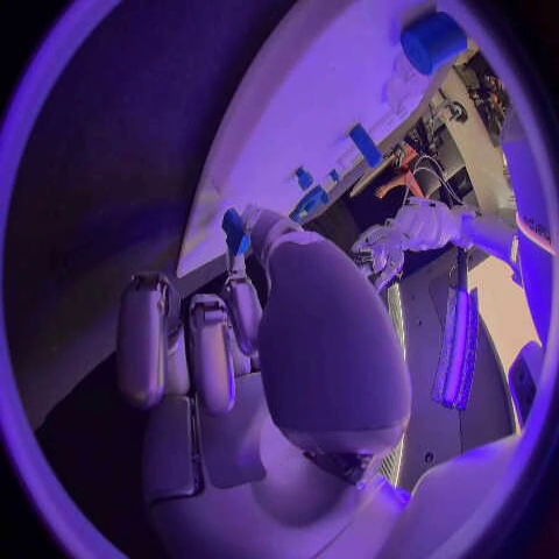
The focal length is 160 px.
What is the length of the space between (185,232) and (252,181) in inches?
2.48

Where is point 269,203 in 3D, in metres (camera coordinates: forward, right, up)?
(0.186, -0.007, 0.075)

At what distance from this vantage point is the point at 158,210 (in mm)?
77

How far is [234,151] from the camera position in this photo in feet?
0.219

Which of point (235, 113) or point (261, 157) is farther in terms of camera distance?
point (261, 157)

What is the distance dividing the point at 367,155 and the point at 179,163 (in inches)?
6.10

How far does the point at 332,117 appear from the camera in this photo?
0.272ft

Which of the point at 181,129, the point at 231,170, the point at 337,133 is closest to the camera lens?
the point at 181,129

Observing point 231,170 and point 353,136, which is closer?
point 231,170

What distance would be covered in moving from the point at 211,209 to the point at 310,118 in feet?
0.282

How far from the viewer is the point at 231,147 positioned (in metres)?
0.066

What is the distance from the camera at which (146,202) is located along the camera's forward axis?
0.065m

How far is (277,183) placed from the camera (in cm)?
12.4

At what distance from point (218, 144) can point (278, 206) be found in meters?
0.159

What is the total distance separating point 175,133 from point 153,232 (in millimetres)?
59

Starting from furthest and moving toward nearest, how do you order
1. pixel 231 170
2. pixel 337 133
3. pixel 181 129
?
1. pixel 337 133
2. pixel 231 170
3. pixel 181 129

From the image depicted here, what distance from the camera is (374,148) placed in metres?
0.111

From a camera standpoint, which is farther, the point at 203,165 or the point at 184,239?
the point at 184,239

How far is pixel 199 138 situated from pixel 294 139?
0.183ft

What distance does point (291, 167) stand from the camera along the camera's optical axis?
115 millimetres

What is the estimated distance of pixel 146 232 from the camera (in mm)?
81

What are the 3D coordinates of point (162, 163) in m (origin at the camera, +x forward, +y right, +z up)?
(0.057, -0.055, 0.045)

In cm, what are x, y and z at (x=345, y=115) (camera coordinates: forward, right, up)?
(8.9, 5.4, 10.1)
